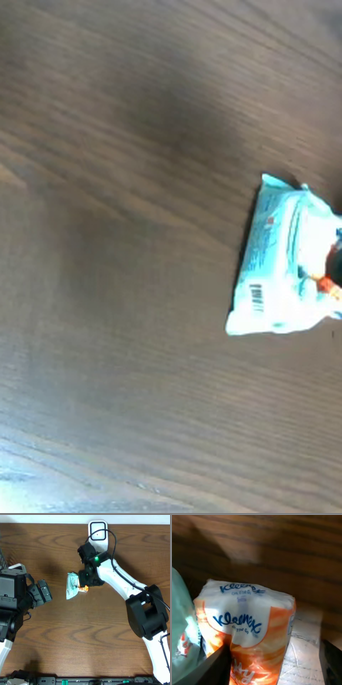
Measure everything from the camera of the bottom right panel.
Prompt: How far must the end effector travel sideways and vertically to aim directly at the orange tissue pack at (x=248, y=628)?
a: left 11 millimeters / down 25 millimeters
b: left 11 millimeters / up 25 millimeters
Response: b

